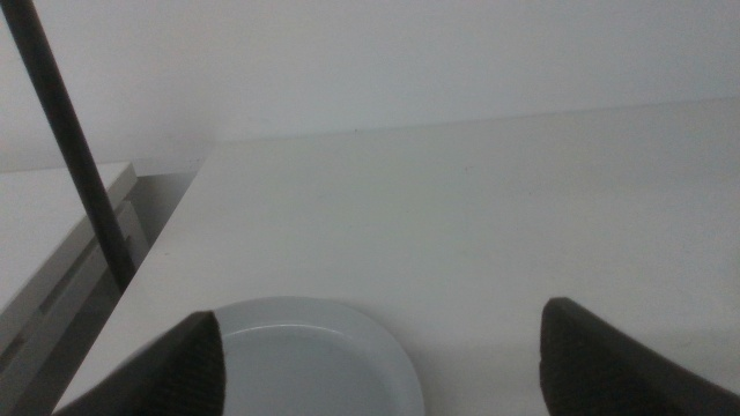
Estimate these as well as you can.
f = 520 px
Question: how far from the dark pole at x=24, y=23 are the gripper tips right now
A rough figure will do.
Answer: approximately 35 cm

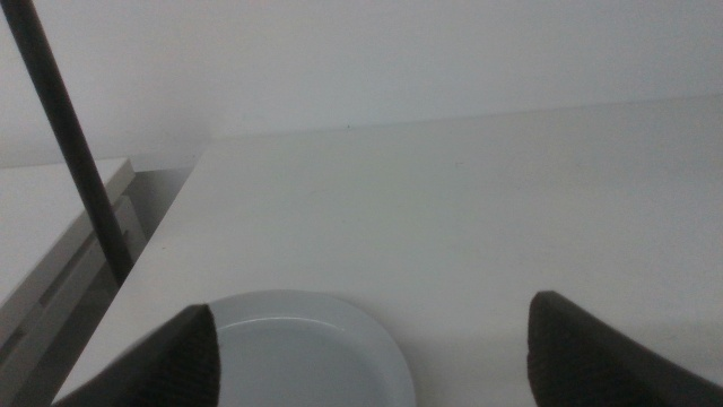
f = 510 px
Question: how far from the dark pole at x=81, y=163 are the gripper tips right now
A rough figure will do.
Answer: approximately 36 cm

